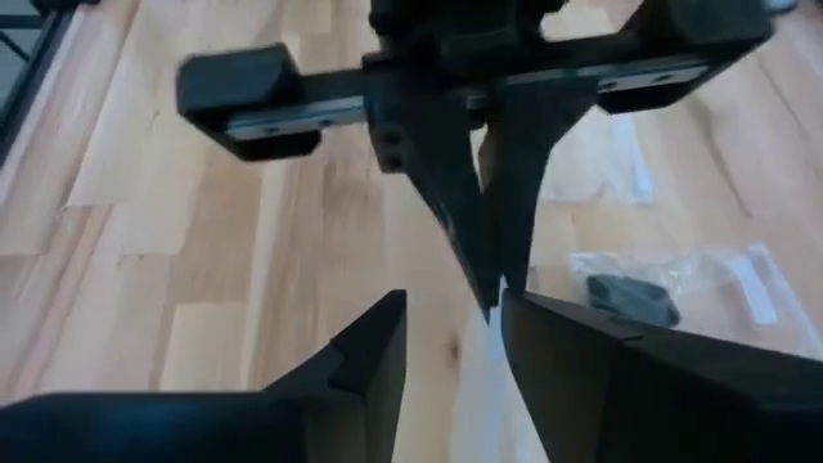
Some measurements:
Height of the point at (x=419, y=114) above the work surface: 0.16 m
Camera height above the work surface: 0.25 m
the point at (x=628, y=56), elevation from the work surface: 0.16 m
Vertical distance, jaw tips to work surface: 0.15 m
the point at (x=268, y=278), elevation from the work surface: 0.00 m
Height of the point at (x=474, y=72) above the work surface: 0.16 m
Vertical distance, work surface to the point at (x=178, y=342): 0.00 m
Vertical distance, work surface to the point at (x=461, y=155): 0.15 m
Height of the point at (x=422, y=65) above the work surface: 0.16 m
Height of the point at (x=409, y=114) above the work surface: 0.16 m
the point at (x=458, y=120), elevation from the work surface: 0.16 m
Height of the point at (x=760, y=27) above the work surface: 0.18 m
